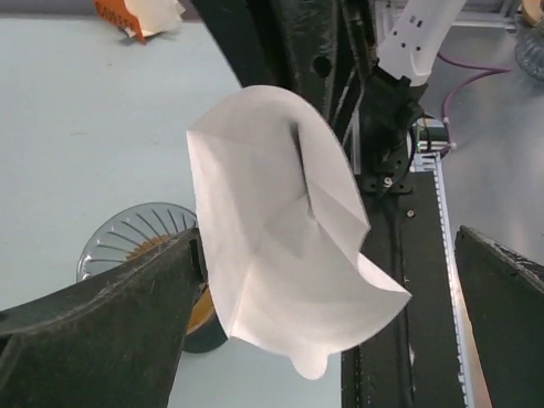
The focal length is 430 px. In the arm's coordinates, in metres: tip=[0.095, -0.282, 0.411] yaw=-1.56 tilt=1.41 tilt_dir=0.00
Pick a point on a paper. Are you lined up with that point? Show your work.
Paper: at (283, 226)
Where the gripper would land if lowered straight down: (326, 273)
Offset right in the image ≈ -0.018 m
Offset up in the image ≈ 0.017 m
Image right, in the arm's axes = (cos(yaw), sin(yaw)) = (cos(-1.56), sin(-1.56)) = (0.011, -1.000)
Image up, in the arm's axes = (-sin(yaw), cos(yaw)) = (1.000, 0.011)
Move = offset right · image right + offset up · image up = -0.018 · (0.011, -1.000) + 0.017 · (1.000, 0.011) = (0.017, 0.018) m
New position = tip + move = (0.095, -0.282) + (0.017, 0.018) = (0.112, -0.264) m
Distance to move = √(0.017² + 0.018²) = 0.025 m
Lined up (within 0.02 m)? 0.025 ≥ 0.02, so no
